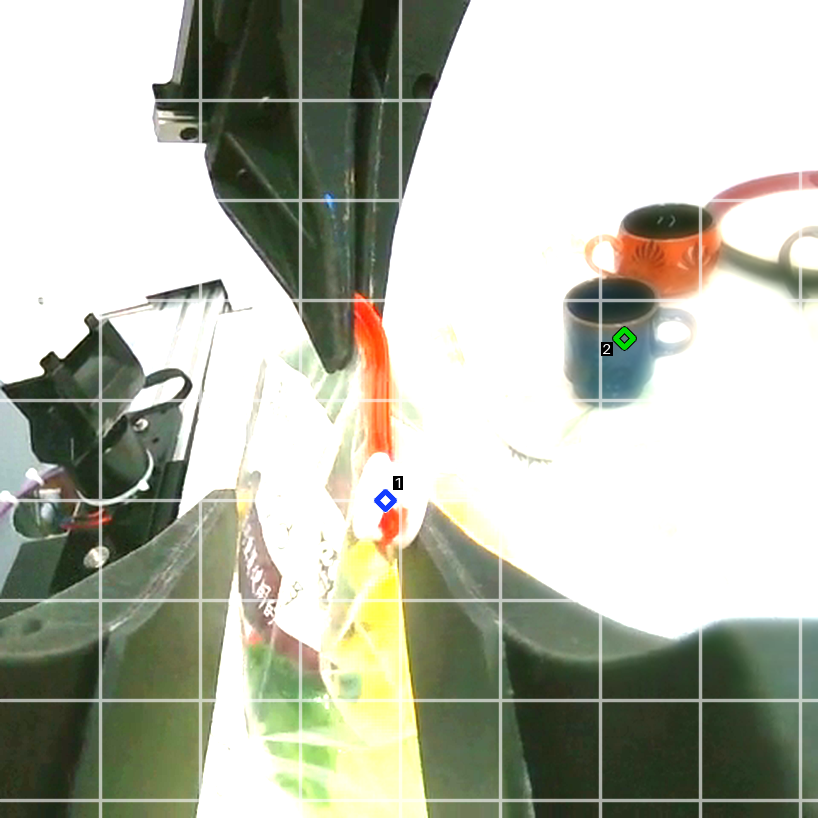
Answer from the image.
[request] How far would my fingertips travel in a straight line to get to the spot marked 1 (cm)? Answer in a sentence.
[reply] I'd put it at 2.8 cm.
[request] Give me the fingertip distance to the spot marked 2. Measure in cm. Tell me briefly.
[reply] 36.9 cm, roughly.
